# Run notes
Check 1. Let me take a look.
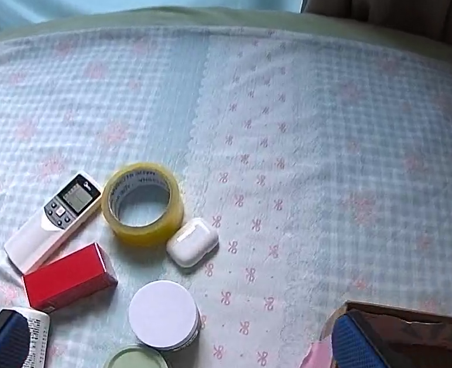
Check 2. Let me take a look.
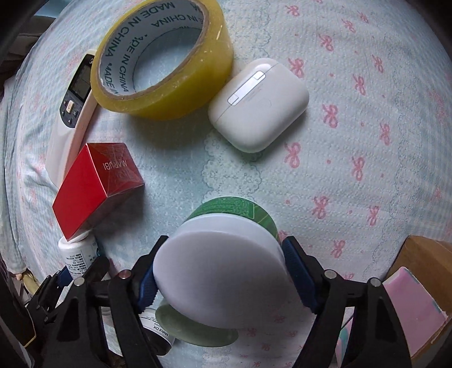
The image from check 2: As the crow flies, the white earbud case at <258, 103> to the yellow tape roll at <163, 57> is 9 cm.
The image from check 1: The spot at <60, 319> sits 37 cm from the camera.
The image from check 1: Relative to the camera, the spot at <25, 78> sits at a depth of 60 cm.
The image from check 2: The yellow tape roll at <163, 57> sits 10 cm from the camera.
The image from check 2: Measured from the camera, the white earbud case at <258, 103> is 8 cm away.
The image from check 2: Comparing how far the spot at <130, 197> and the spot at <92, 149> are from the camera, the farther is the spot at <130, 197>.
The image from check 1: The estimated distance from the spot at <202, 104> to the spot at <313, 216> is 24 cm.
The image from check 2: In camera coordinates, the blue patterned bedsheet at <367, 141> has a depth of 8 cm.
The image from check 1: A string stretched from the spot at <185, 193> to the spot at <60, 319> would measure 22 cm.
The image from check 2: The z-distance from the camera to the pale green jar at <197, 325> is 10 cm.
